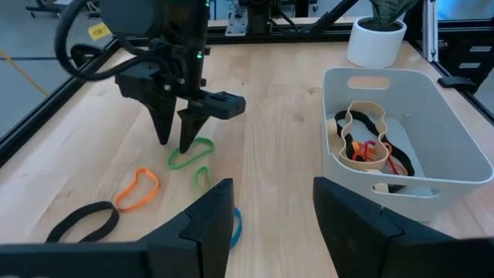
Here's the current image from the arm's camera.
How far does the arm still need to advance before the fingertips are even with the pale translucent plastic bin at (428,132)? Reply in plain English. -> 20.1 centimeters from the fingertips.
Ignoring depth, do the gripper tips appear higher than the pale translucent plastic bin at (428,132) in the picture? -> No.
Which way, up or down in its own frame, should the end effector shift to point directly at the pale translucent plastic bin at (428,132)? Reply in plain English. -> Go down.
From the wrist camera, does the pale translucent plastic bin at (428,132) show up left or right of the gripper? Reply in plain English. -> Right, judging by the image.
